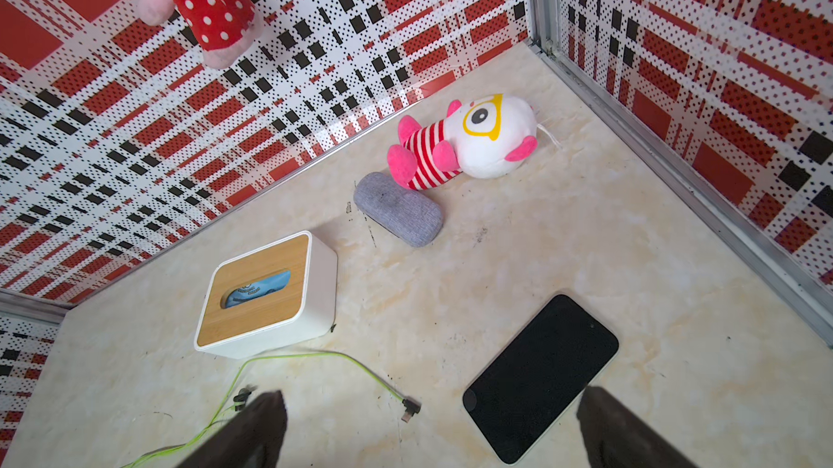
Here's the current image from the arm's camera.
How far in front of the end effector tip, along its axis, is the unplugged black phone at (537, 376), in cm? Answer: About 14.4cm.
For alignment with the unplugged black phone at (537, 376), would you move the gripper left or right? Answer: Easy: right.
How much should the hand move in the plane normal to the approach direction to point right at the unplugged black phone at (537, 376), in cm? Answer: It's 10.0cm right and 14.8cm down.
